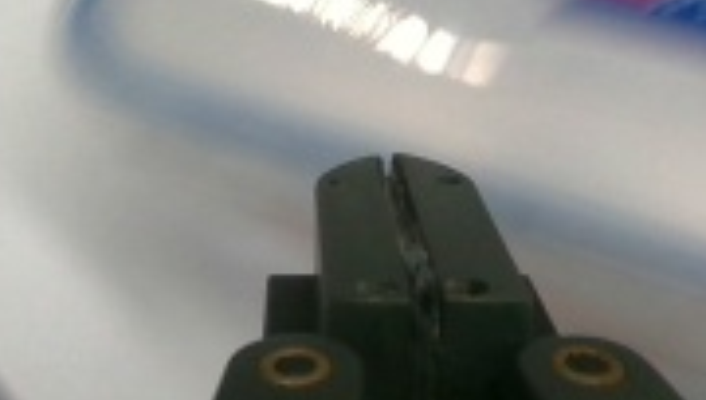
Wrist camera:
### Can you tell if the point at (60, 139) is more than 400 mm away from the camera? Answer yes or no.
no

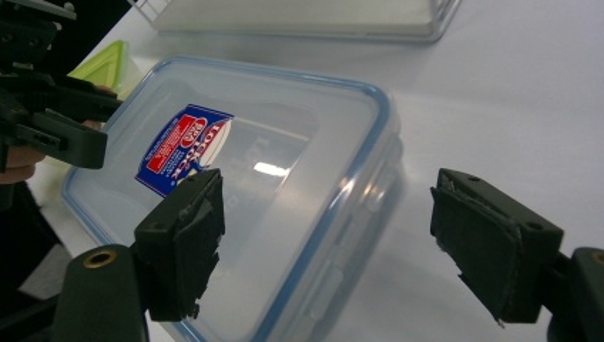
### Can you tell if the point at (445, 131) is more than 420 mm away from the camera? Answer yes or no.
no

